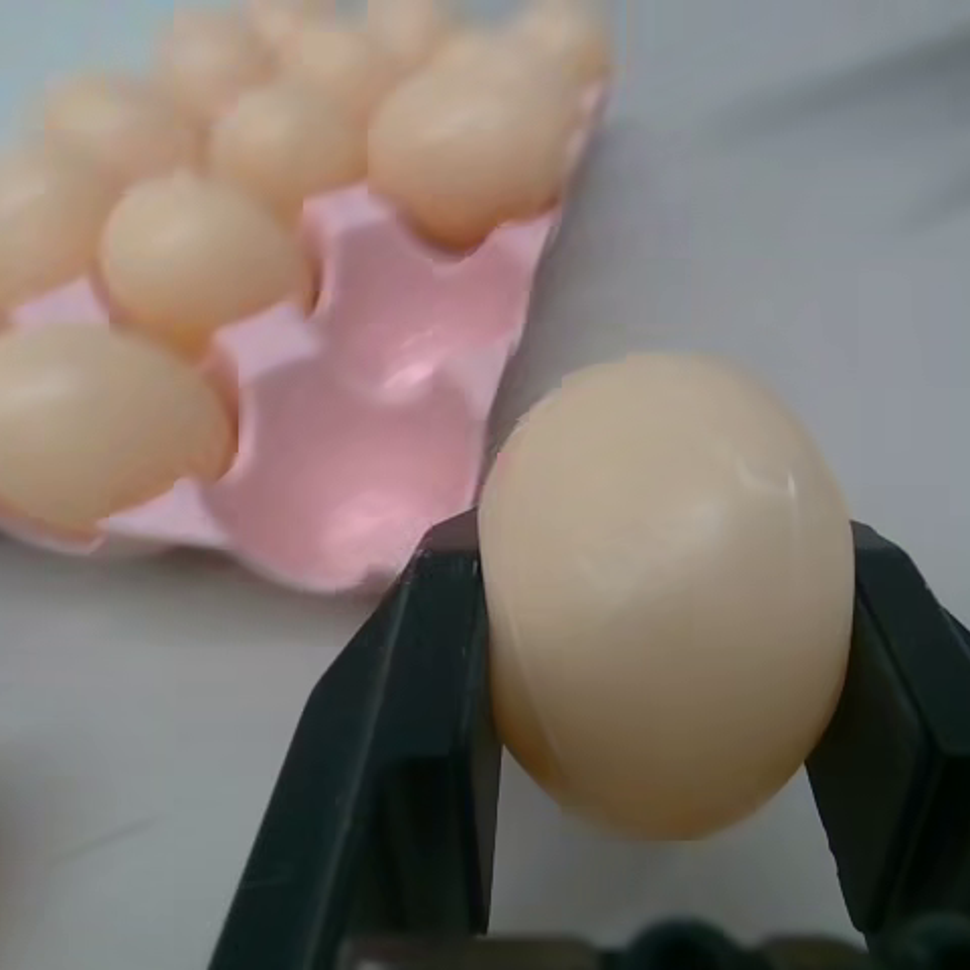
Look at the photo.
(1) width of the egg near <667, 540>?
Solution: Measured across, the egg near <667, 540> comes to 3.4 centimetres.
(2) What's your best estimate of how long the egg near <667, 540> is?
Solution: Lengthwise, the egg near <667, 540> comes in at around 4.8 centimetres.
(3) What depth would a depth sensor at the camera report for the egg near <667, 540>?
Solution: From where the picture was taken, the egg near <667, 540> is about 6.9 centimetres away.
